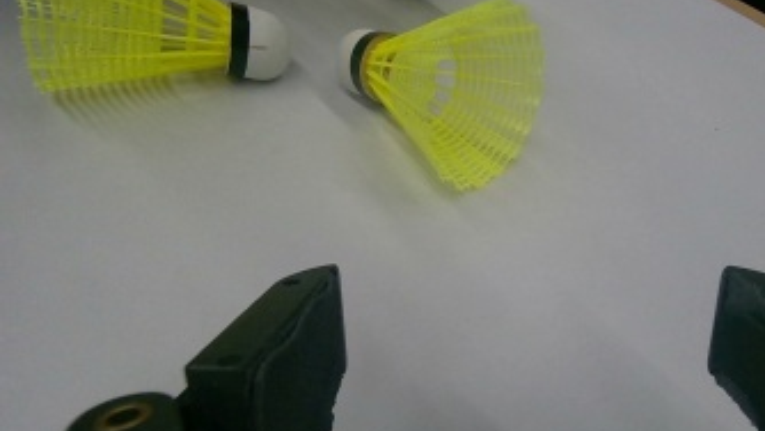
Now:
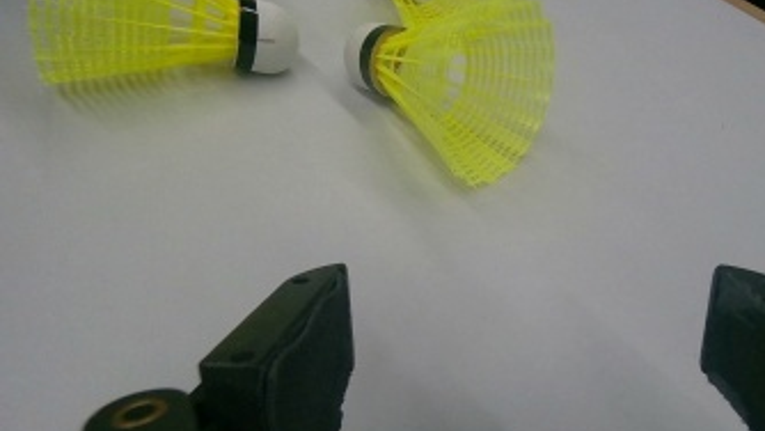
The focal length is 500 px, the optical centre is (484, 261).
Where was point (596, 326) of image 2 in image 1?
[582, 329]
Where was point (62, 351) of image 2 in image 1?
[50, 354]
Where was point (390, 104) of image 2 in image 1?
[381, 109]
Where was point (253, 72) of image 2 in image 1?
[245, 78]
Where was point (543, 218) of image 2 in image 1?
[532, 222]
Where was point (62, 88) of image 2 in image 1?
[58, 95]
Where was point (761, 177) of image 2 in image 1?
[754, 180]
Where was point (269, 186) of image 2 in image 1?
[258, 191]
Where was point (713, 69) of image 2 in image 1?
[708, 72]
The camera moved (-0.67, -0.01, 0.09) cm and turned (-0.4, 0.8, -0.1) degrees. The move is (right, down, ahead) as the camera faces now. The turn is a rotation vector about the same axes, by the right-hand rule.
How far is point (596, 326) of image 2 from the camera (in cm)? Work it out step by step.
In image 1: (582, 329)
Lens distortion: small
Corrected for the turn = (582, 329) rotated by (0.4, -0.8, 0.1) degrees = (575, 325)
Parallax in x = 575 - 596 = -21 px
Pixels from centre = 575 - 484 = 91 px
Depth = (focal length × move right - pixels from centre × move ahead) / parallax = (500 × (-0.67) - 91 × 0.09) / (-21) = (-335 - 8.19) / (-21) = -343.19 / (-21) = 16.3 cm
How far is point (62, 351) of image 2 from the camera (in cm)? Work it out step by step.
In image 1: (50, 354)
Lens distortion: small
Corrected for the turn = (50, 354) rotated by (0.4, -0.8, 0.1) degrees = (38, 351)
Parallax in x = 38 - 62 = -24 px
Pixels from centre = 38 - 484 = -446 px
Depth = (focal length × move right - pixels from centre × move ahead) / parallax = (500 × (-0.67) - (-446) × 0.09) / (-24) = (-335 - (-40.14)) / (-24) = -294.86 / (-24) = 12.3 cm
